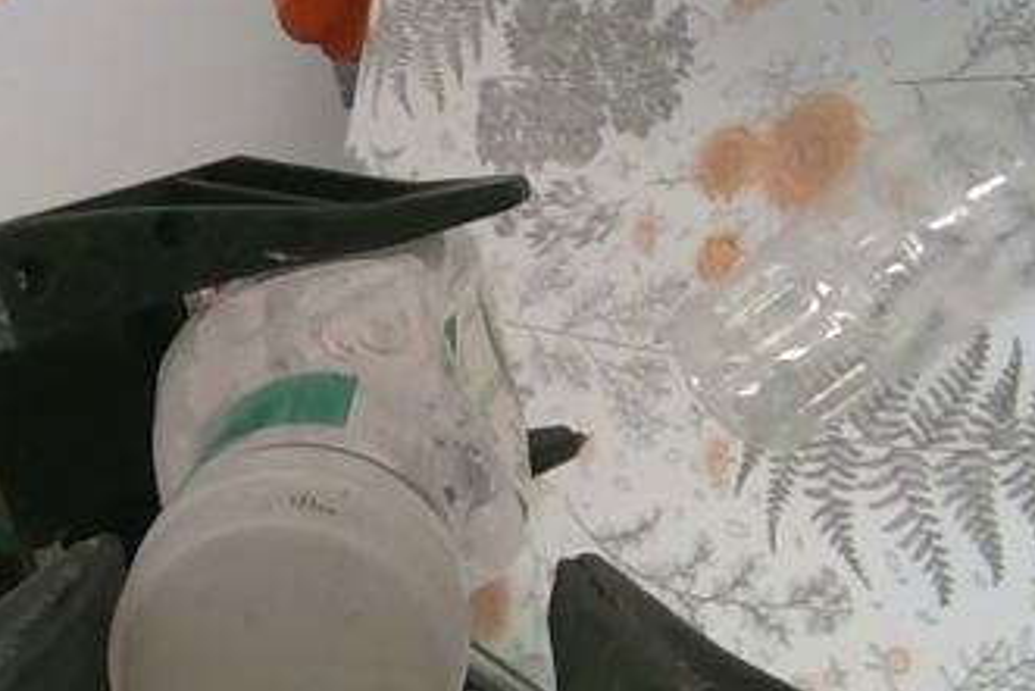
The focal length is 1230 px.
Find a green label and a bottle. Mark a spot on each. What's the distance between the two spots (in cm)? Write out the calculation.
Green label: pixel (304, 398), depth: about 17.5 cm
Bottle: pixel (964, 211), depth: about 40.4 cm
Difference in the image plane: about 21.9 cm
Depth difference = 40.4 - 17.5 = 22.9 cm
Total distance = sqrt(difference in the image plane^2 + depth difference^2) = sqrt(21.9^2 + 22.9^2) = 31.7 cm
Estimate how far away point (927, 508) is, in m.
0.41
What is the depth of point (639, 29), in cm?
55.0
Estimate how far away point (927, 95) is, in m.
0.42
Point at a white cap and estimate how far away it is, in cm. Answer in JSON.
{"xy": [292, 617], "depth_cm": 13.2}
